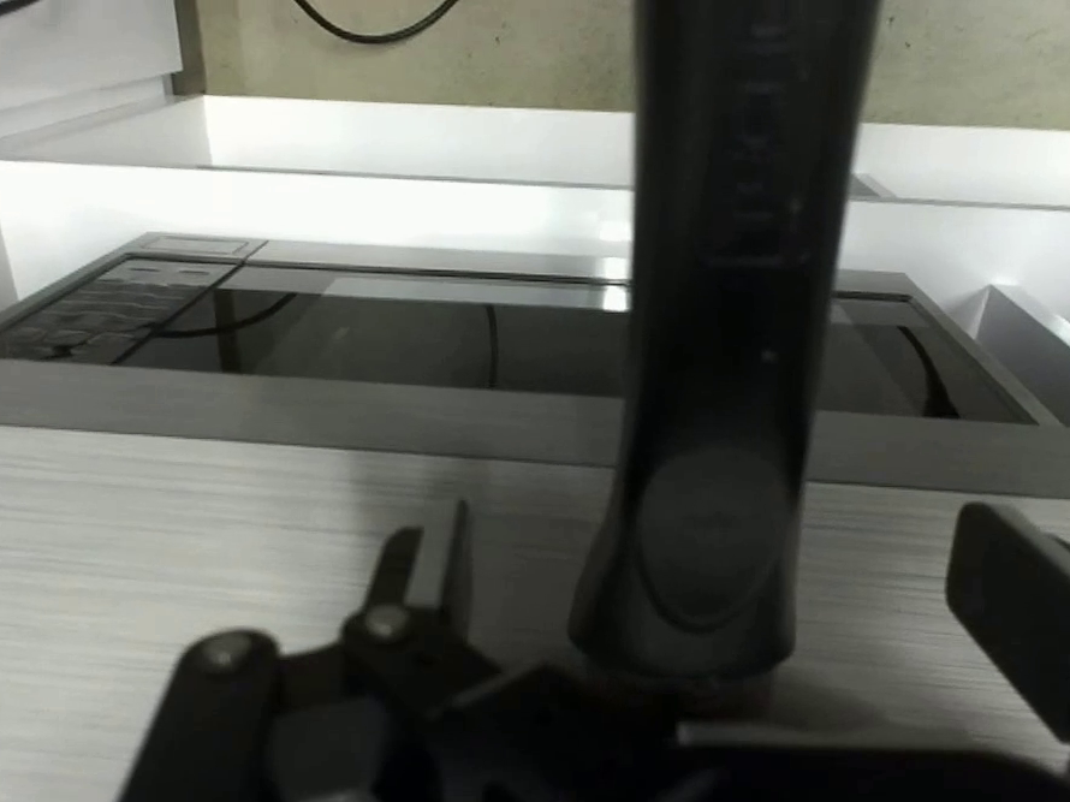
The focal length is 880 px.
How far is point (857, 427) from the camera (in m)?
0.221
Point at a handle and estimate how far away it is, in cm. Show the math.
Position in the image: (732, 362)
Edge pixels: (630, 328), (823, 349)
Size in pixels = sqrt((823 - 630)^2 + (349 - 328)^2) = 194 px
True size: about 2.3 cm
Distance = focal length * true size / size in pixels = 880 * 2.3 / 194 = 10.4 cm
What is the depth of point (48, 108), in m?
0.749
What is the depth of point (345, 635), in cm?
11.3
